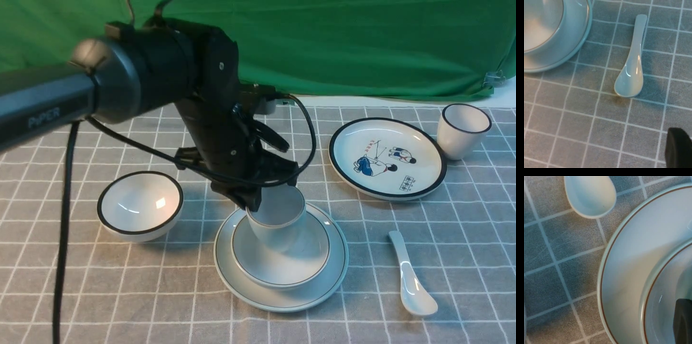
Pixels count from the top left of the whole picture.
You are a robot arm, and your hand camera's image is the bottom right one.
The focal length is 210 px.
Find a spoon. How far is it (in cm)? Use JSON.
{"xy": [590, 195], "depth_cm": 16.1}
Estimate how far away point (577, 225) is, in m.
0.180
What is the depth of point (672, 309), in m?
0.183
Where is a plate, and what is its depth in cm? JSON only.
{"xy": [638, 234], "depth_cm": 17.4}
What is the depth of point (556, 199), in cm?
17.3
